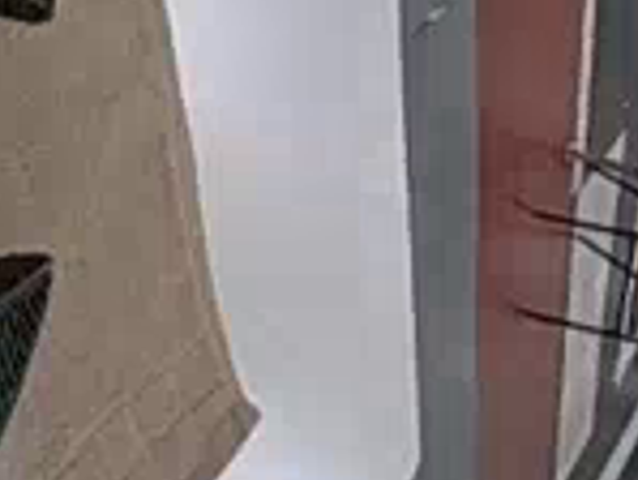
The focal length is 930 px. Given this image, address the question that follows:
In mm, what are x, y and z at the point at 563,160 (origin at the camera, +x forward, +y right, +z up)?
(3620, 970, 316)

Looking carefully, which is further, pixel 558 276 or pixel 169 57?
pixel 558 276

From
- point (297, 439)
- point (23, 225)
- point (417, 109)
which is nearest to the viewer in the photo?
point (23, 225)

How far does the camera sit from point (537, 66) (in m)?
3.06

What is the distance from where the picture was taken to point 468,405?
141.09 inches

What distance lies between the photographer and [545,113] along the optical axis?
129.46 inches

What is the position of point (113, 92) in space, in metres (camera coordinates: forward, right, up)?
(0.373, -0.082, 0.060)

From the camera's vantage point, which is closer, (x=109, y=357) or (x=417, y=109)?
(x=109, y=357)

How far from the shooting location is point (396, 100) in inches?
23.55

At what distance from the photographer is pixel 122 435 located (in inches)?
17.79

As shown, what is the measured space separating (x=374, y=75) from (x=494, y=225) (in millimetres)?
2685

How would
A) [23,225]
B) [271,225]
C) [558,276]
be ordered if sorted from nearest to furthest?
[23,225] < [271,225] < [558,276]

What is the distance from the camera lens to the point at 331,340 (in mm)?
634

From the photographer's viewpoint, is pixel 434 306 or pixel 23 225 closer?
pixel 23 225

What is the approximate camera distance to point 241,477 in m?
0.59

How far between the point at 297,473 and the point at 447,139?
2074mm

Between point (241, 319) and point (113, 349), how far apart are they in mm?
116

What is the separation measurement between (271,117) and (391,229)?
0.18 metres

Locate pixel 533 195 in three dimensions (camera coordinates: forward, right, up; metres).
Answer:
(3.444, 0.805, 0.172)

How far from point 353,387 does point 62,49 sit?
0.40 m

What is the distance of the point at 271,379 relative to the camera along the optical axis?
582 millimetres

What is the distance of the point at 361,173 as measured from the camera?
1.945 feet

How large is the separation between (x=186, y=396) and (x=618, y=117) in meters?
3.94
